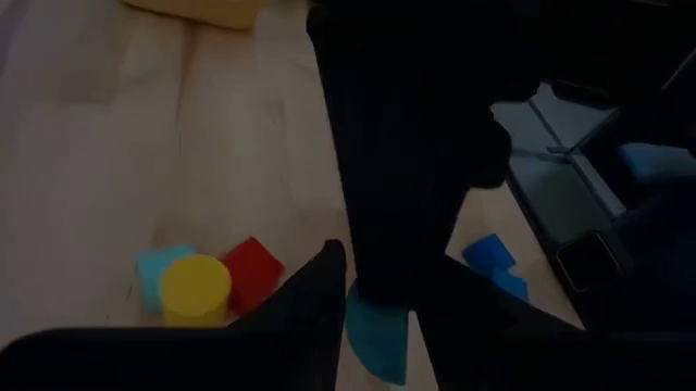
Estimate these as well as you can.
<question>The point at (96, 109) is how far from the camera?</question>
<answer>It's about 10.2 inches away.</answer>
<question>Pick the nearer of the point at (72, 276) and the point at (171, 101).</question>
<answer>the point at (72, 276)</answer>
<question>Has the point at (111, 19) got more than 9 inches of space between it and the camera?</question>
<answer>Yes.</answer>
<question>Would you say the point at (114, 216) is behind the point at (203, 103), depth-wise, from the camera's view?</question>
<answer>No.</answer>
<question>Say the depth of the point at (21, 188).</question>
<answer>8.2 inches.</answer>
